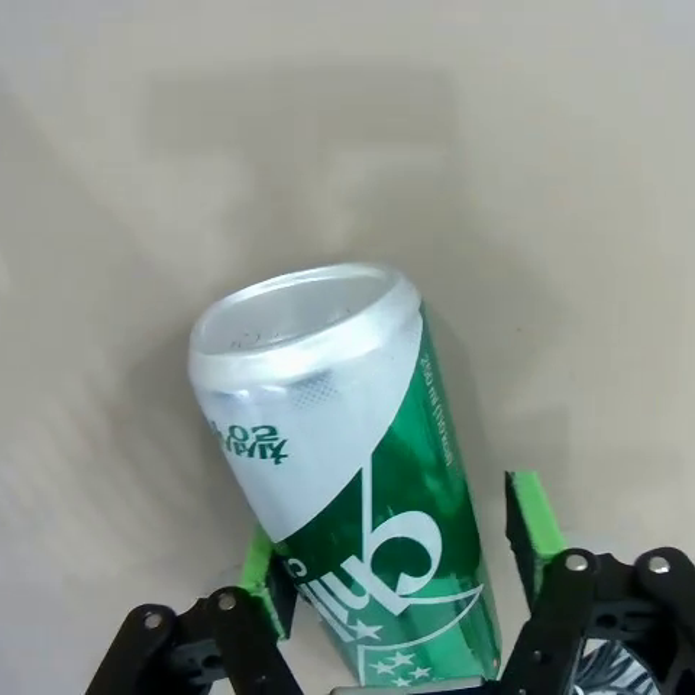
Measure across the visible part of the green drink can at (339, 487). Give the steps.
True size ≈ 4.7 cm
Endpoints: (252, 509), (459, 459)
Size in pixels = √((459 - 252)² + (509 - 459)²) = 213 px
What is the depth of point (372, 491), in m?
0.10
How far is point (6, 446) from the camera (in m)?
0.14
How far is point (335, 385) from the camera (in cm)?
9.0
